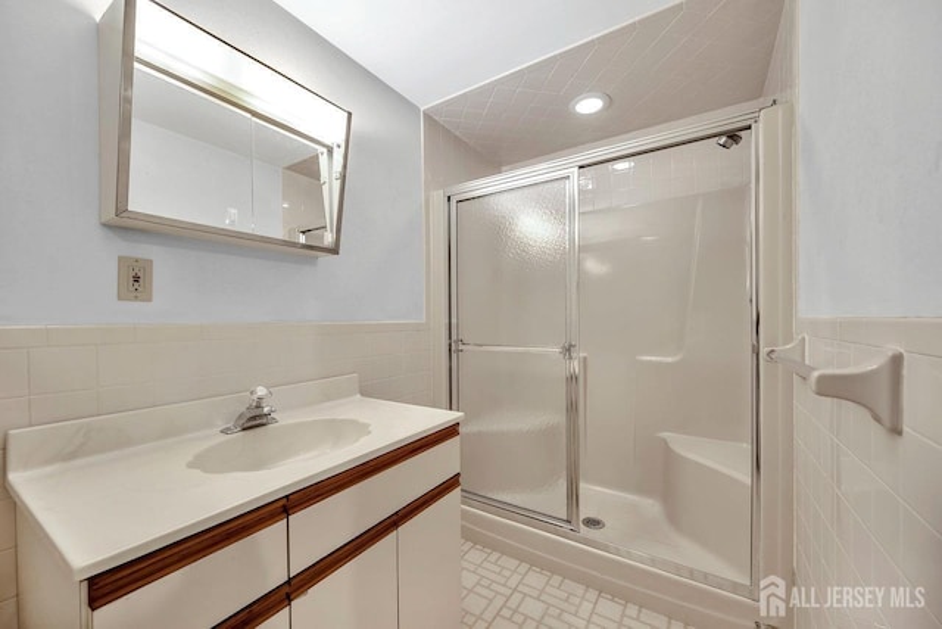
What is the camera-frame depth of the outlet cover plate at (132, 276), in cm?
93.8
